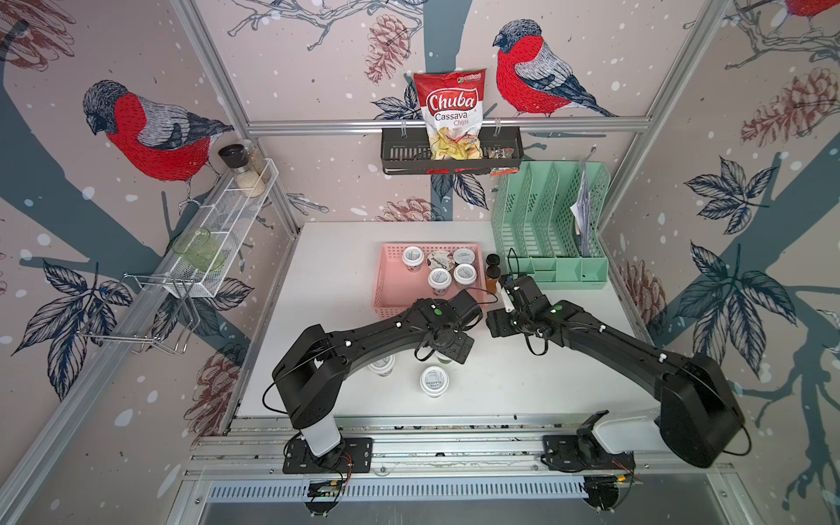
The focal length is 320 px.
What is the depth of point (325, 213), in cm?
123.7
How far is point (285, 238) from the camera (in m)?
1.267
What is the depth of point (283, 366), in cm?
48.0
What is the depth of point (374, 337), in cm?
50.7
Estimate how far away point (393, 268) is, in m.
1.104
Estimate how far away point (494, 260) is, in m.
1.022
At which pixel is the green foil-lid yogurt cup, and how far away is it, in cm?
(462, 256), 106.3 cm
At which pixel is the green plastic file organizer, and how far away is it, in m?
(545, 217), 1.121 m
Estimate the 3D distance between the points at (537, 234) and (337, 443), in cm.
93.0
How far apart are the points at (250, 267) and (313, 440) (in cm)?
63.6
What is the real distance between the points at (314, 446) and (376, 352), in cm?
26.9
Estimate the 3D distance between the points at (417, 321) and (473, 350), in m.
0.409
